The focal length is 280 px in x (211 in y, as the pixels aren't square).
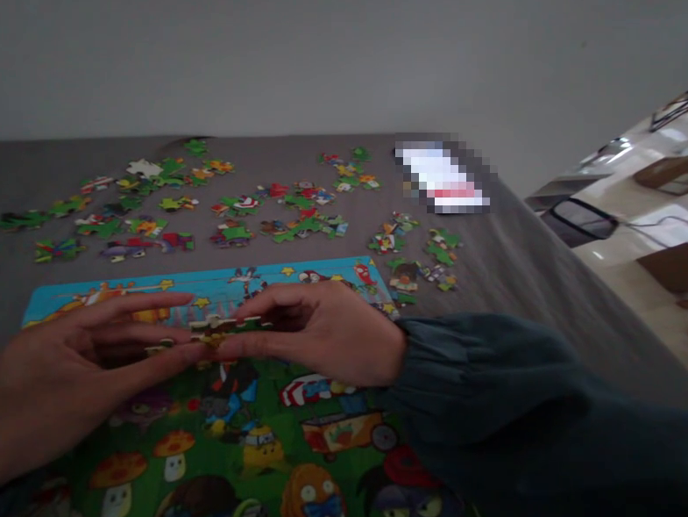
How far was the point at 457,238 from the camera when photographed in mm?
354

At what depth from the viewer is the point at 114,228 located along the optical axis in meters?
0.24

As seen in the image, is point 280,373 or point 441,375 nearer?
point 441,375

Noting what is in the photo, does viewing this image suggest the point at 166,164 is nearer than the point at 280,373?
No

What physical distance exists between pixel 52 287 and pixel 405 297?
0.31 m

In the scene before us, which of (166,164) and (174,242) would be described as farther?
(166,164)

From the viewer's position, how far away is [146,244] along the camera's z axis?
24.0 cm

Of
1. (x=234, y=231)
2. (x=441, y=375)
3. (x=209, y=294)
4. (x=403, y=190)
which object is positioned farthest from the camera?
(x=403, y=190)

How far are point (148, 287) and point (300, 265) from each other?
0.14 metres

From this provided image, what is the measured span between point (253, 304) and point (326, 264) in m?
0.12

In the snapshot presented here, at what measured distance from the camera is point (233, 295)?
9.36 inches

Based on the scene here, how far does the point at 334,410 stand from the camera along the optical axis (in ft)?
0.69

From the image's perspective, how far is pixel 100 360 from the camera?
0.508 feet

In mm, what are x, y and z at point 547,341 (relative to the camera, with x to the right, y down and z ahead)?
(117, 64, 192)

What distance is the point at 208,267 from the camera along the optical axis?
0.25 meters

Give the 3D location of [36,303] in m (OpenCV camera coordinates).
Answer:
(-0.241, 0.049, 0.189)

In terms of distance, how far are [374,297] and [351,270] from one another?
0.132 ft

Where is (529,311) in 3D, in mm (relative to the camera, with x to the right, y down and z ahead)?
(180, 68, 317)

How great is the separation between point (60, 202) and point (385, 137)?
0.43 m

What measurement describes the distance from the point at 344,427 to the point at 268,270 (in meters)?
0.17

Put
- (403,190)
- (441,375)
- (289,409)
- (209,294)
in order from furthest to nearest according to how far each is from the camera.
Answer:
(403,190) → (209,294) → (289,409) → (441,375)

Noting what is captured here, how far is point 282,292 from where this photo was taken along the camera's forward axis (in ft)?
0.58

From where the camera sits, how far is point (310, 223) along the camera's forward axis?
0.31 m
